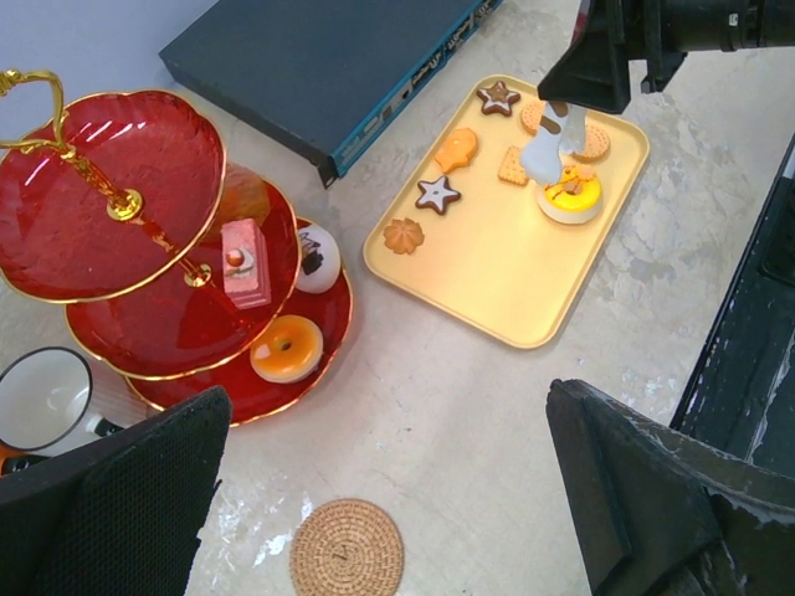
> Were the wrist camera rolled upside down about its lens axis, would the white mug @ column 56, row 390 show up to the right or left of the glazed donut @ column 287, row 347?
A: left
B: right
B
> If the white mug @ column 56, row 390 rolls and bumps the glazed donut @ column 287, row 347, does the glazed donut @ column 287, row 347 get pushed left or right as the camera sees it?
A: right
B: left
A
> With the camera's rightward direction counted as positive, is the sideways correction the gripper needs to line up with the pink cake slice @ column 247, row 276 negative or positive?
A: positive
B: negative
B
